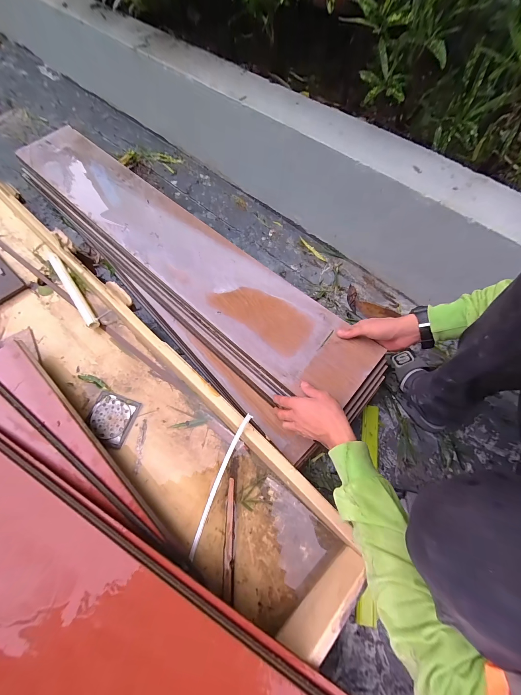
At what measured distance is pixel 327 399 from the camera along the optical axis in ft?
1.318

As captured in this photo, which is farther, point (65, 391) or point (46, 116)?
point (46, 116)

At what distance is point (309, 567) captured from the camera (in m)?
0.444

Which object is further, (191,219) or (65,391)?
(191,219)

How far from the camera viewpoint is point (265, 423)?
51.5 cm

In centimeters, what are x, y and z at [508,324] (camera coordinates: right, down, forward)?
(28.0, -2.6, 27.3)

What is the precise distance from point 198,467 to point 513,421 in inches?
27.65

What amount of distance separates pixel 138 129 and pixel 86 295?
859 millimetres

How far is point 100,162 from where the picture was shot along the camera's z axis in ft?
2.451

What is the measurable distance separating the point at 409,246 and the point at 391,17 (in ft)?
1.253

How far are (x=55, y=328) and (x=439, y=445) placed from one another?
958mm

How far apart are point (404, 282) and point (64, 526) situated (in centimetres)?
87.8

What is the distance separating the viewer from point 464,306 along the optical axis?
1.303 feet

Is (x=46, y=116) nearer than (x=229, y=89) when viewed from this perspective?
No

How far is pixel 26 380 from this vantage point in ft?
1.649

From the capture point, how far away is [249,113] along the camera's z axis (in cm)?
64.2

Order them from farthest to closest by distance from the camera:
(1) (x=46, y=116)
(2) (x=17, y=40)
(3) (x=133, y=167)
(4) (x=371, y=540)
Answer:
(2) (x=17, y=40) → (1) (x=46, y=116) → (3) (x=133, y=167) → (4) (x=371, y=540)

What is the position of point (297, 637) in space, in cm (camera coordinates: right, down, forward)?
(5.5, 42.8, 35.9)

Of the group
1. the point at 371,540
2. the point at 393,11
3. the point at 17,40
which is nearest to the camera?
the point at 371,540

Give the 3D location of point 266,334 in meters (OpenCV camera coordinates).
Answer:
(0.012, -0.027, 0.515)

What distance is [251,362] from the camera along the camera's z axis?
50.1 cm

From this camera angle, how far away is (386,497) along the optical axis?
0.292 m

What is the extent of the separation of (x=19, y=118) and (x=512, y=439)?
6.849 ft
